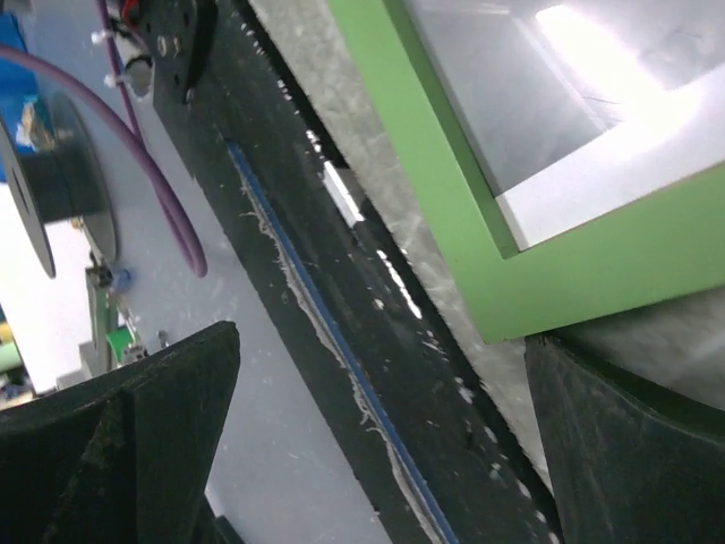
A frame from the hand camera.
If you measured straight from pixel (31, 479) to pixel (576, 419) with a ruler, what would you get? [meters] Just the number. 0.10
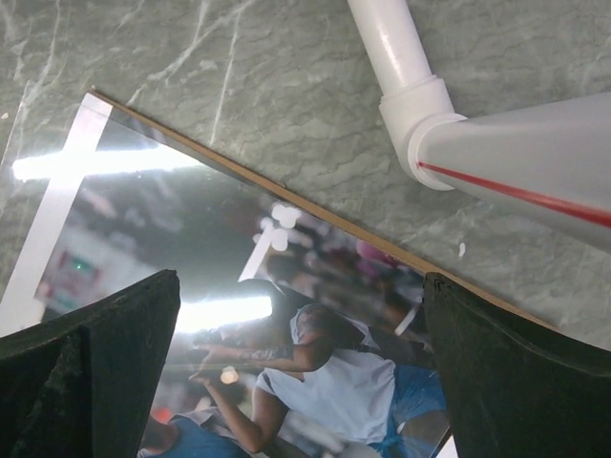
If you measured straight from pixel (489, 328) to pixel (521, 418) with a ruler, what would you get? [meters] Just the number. 0.02
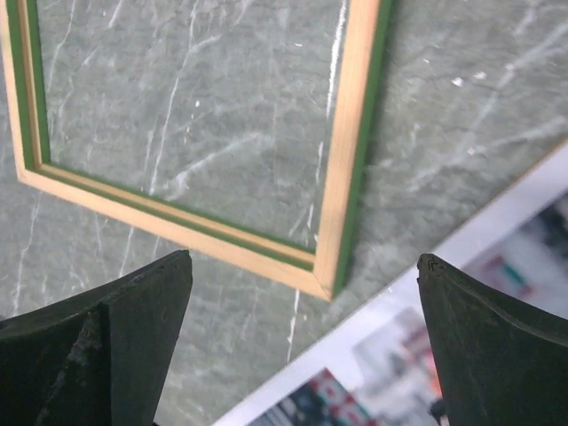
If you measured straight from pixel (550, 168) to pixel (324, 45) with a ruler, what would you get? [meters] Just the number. 0.14
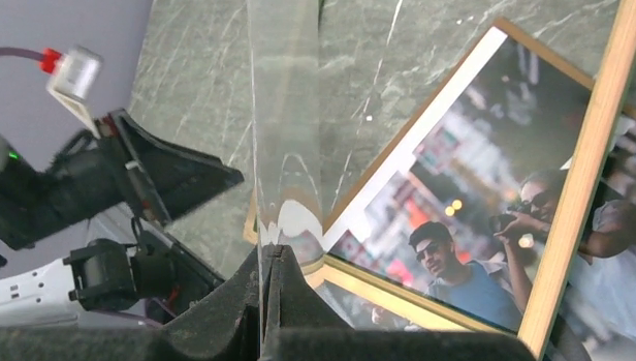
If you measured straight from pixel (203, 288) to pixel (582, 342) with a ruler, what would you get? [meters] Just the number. 0.44
